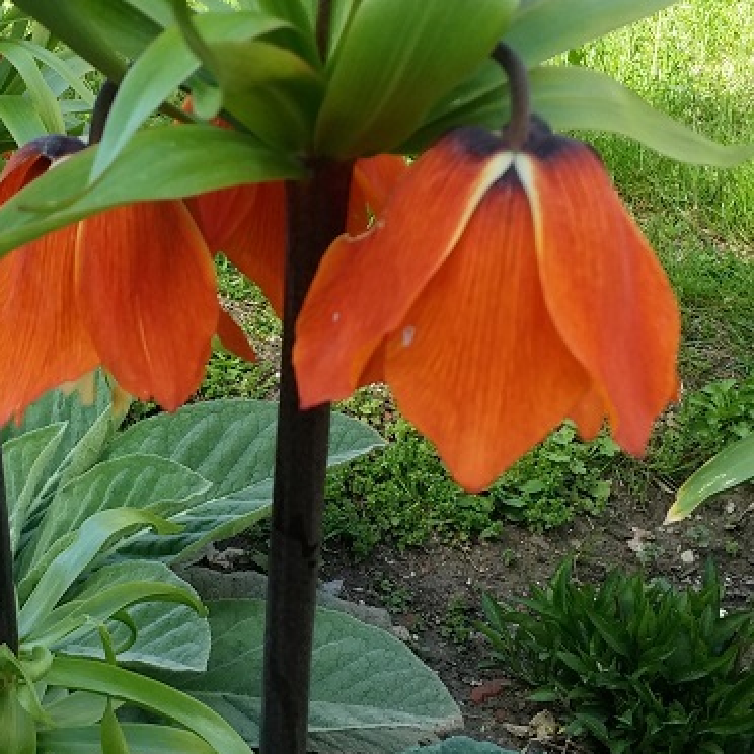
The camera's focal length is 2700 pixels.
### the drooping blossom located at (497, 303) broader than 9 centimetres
No

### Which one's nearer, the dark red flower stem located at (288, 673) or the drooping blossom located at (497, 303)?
The drooping blossom

